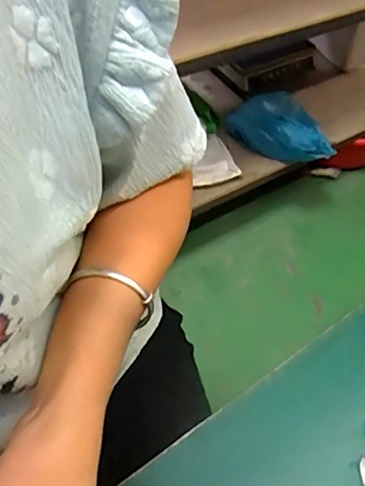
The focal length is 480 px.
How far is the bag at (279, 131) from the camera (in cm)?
127.0
